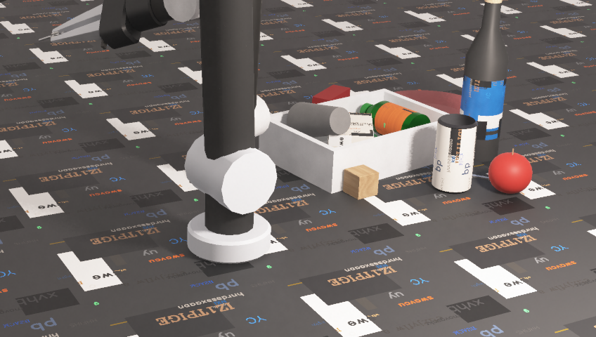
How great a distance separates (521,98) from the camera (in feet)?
7.718

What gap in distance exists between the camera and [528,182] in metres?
1.851

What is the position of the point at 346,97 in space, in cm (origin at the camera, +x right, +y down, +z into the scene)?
(9.4, -13.9, 217.4)

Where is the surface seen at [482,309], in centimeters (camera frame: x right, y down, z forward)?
(24.8, 19.0, 149.9)

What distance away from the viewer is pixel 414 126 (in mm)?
1966

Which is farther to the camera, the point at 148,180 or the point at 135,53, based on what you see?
the point at 135,53

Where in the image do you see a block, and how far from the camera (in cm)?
[360, 182], 181.2 cm

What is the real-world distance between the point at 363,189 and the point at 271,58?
0.803 meters

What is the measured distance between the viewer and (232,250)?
1.581m

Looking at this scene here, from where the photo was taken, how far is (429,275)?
1584 millimetres

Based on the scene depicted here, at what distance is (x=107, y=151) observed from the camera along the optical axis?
77.84 inches

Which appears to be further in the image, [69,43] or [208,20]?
[69,43]

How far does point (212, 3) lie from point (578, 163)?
852 millimetres

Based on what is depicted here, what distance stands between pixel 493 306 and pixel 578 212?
37.9cm

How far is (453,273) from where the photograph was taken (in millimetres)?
1593

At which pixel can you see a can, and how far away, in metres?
[454,153], 1.830 metres

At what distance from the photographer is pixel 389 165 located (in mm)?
1910

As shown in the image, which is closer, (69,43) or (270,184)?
(270,184)

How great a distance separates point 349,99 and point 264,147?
8.14 inches
